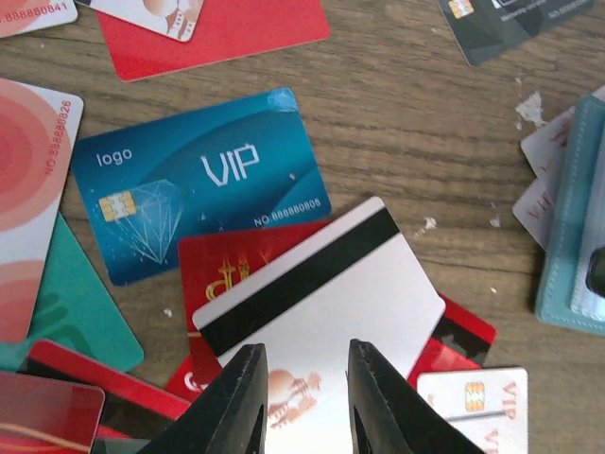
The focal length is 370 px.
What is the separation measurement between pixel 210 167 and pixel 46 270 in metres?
0.066

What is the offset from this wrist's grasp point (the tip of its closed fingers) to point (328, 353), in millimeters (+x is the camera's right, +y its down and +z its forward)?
(8, 12, 47)

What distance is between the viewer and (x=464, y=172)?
0.539 ft

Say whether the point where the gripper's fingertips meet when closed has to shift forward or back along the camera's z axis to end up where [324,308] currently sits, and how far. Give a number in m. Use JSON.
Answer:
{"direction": "forward", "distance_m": 0.047}

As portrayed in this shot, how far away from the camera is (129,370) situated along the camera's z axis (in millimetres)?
129

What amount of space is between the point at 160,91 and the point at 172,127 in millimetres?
14

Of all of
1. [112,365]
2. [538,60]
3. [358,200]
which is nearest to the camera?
[112,365]

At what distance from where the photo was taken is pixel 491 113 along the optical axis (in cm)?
17.0

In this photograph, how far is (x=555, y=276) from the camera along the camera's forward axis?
0.527 ft

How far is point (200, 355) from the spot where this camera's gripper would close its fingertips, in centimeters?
5.5

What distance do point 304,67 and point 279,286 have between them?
0.089 meters

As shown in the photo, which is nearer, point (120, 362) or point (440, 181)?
point (120, 362)

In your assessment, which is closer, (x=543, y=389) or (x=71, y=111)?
(x=71, y=111)

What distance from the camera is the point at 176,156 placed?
0.448 ft

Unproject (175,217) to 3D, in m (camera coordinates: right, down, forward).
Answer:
(-0.048, -0.005, 0.135)

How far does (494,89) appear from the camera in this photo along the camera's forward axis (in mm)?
171

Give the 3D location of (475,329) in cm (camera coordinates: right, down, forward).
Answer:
(7.4, 4.3, 16.0)

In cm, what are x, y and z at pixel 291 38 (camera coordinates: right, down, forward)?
(-0.6, -7.8, 15.0)

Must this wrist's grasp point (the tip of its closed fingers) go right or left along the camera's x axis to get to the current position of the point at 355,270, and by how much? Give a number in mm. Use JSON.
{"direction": "right", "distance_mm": 19}

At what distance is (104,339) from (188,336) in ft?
0.093

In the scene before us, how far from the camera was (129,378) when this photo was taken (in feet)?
0.419

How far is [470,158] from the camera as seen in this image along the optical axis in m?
0.165

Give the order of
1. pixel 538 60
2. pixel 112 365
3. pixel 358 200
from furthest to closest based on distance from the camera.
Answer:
pixel 538 60, pixel 358 200, pixel 112 365

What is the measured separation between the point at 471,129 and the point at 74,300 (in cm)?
17.4

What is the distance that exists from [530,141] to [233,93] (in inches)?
5.40

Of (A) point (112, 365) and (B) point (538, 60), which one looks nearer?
(A) point (112, 365)

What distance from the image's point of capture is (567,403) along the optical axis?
0.169 meters
